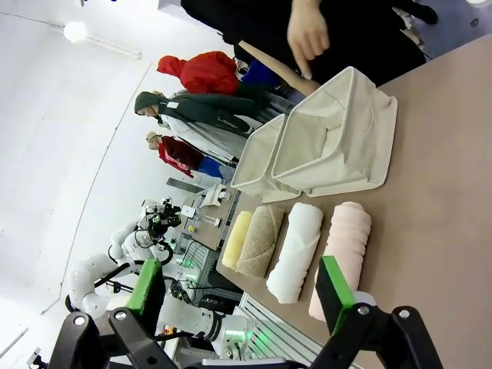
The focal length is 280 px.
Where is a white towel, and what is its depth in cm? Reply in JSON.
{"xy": [286, 280], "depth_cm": 57.9}
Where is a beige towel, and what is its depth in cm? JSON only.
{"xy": [264, 230], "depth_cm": 78.6}
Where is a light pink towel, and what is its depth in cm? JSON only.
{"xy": [350, 222], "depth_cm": 46.0}
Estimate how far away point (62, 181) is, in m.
4.207
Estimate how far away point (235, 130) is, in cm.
228.2
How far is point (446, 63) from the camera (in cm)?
41.0
